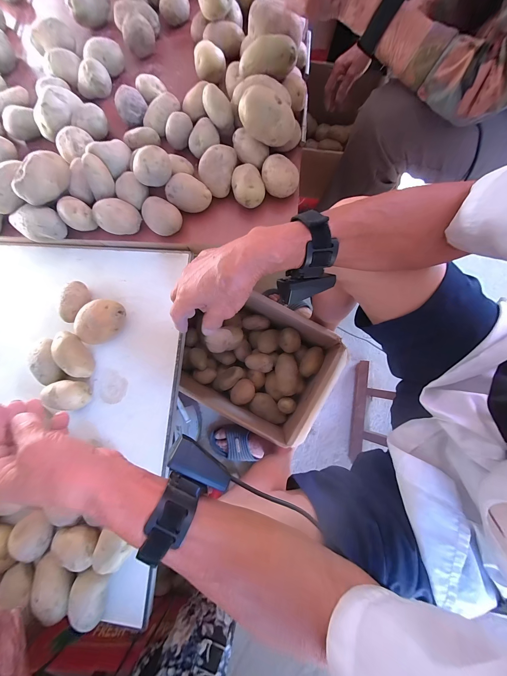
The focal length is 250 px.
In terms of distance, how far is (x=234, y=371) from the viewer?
26.56 inches

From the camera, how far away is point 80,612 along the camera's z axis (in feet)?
1.14

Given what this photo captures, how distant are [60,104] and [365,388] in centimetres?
93.2

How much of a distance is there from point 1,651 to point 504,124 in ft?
3.47

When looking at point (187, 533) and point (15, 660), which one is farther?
point (15, 660)

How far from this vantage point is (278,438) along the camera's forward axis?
554 mm

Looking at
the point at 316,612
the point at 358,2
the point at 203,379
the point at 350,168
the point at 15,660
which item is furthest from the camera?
the point at 203,379

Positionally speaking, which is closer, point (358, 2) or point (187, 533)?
point (187, 533)

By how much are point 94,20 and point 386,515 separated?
3.344 feet

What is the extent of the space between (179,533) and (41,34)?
86.3 cm

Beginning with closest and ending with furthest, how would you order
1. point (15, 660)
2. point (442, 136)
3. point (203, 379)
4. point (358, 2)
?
point (15, 660)
point (358, 2)
point (442, 136)
point (203, 379)

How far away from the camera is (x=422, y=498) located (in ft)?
1.08

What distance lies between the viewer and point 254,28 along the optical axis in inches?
15.42

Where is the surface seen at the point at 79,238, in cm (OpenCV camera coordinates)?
(-31.1, -17.9, 45.0)

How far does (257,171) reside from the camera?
42.0 cm

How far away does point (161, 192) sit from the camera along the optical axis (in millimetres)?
428

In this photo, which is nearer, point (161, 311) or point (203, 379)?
point (161, 311)

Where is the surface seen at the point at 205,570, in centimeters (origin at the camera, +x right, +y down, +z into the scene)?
(-4.2, 20.3, 21.9)

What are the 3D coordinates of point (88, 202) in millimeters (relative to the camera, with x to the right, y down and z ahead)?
(-292, -239, 444)

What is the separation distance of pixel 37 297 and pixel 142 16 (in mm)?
553

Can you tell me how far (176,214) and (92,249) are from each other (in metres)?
0.18

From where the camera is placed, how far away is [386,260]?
0.946ft

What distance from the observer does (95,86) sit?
0.47 m
